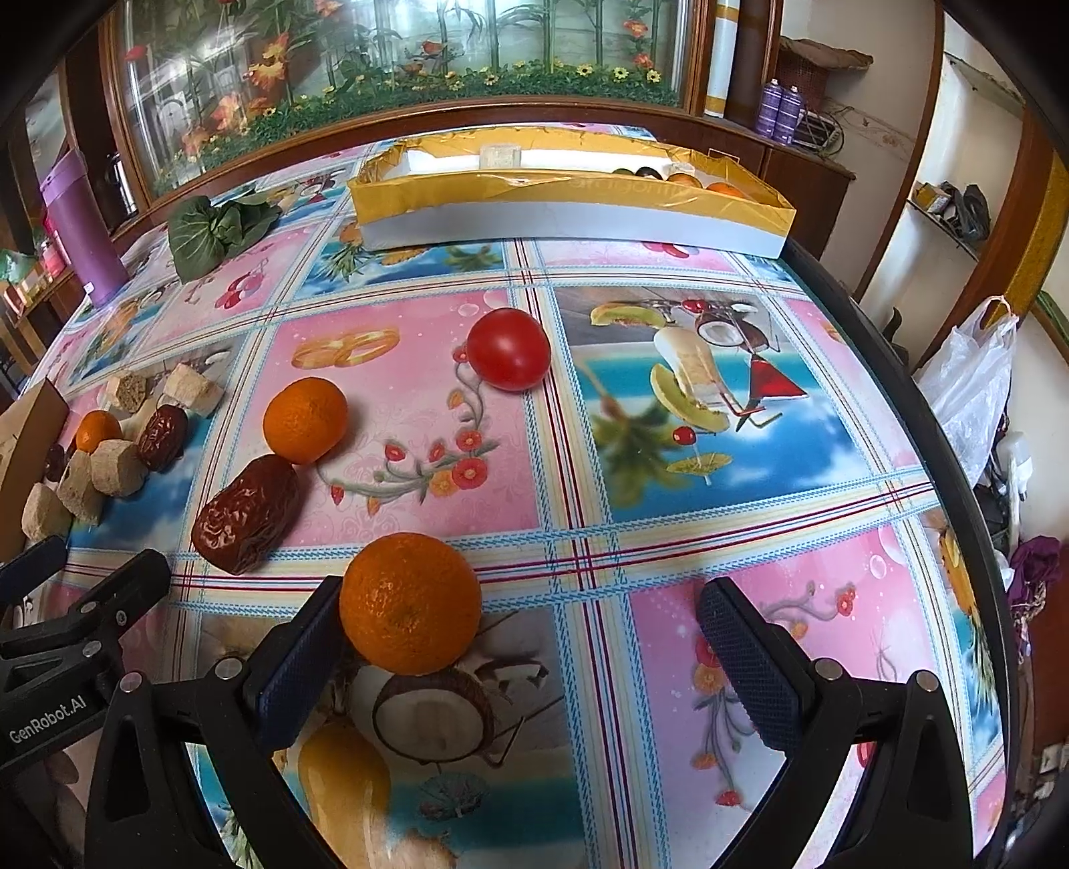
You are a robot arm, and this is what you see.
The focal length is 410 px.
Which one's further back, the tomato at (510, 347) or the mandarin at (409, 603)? the tomato
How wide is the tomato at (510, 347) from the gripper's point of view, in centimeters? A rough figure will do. 3 cm
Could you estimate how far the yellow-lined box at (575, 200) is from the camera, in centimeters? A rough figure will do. 20 cm
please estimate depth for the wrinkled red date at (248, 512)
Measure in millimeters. 105 mm
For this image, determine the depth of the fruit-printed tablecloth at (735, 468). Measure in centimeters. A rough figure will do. 14 cm
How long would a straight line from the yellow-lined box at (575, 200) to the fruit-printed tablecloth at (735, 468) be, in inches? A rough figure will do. 7 in
